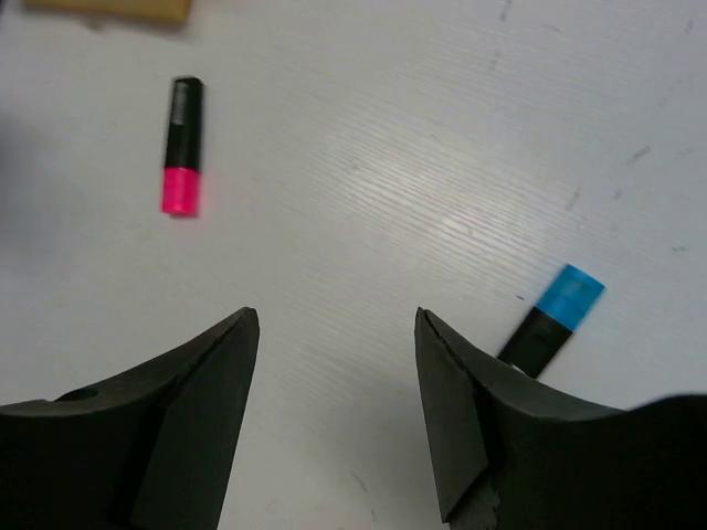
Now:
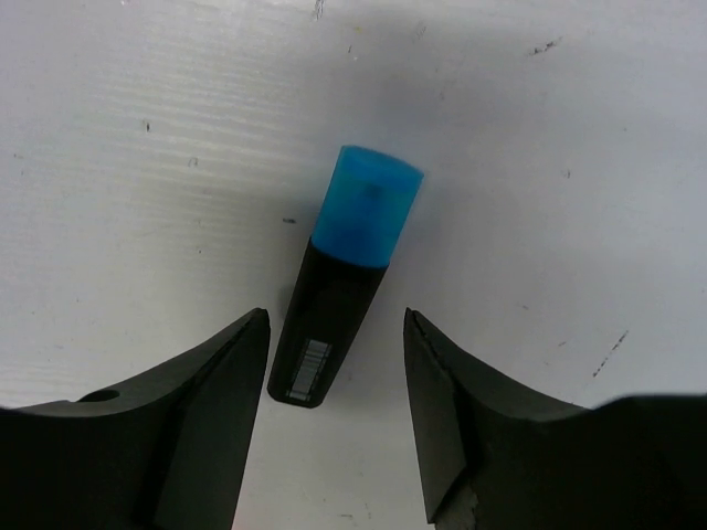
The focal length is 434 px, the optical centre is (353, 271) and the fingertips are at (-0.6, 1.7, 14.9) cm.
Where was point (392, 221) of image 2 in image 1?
[584, 305]
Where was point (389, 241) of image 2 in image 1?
[578, 316]
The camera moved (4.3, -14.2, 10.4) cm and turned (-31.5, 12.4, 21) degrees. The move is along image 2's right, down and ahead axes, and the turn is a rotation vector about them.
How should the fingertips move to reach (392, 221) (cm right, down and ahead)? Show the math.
Same point in image 1: (584, 305)
Lens distortion: small
Without the rotation = (584, 305) rotated by (31.5, -12.4, -21) degrees = (452, -17)
Shift in y = -17 - 221 = -238 px
Pixels from centre = -17 - 271 = -288 px
Depth = (focal length * move down - pixels from centre * move ahead) / shift = (434 * (-14.2) - (-288) * 10.4) / (-238) = (-6162.8 - (-2995.2)) / (-238) = -3167.6 / (-238) = 13.3 cm
Right of the camera = (x - centre x) * depth / focal length = (392 - 353) * 13.3 / 434 = 1.2 cm
Down from the camera = (y - centre y) * depth / focal length = (221 - 271) * 13.3 / 434 = -1.5 cm
From the fingertips = (right, down, depth) - fingertips = (1.2, -1.5, 13.3) - (-0.6, 1.7, 14.9) = (1.8, -3.2, -1.6) cm
Is that point where the fingertips would close? no
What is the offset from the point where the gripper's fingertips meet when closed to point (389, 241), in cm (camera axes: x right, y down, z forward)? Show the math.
Same point in image 1: (578, 316)
Lens distortion: small
Without the rotation = (578, 316) rotated by (31.5, -12.4, -21) degrees = (448, -1)
Shift in y = -1 - 241 = -242 px
Pixels from centre = -1 - 271 = -272 px
Depth = (focal length * move down - pixels from centre * move ahead) / shift = (434 * (-14.2) - (-272) * 10.4) / (-242) = (-6162.8 - (-2828.8)) / (-242) = -3334 / (-242) = 13.8 cm
Right of the camera = (x - centre x) * depth / focal length = (389 - 353) * 13.8 / 434 = 1.1 cm
Down from the camera = (y - centre y) * depth / focal length = (241 - 271) * 13.8 / 434 = -1.0 cm
From the fingertips = (right, down, depth) - fingertips = (1.1, -1.0, 13.8) - (-0.6, 1.7, 14.9) = (1.7, -2.7, -1.1) cm
Is that point where the fingertips would close? no
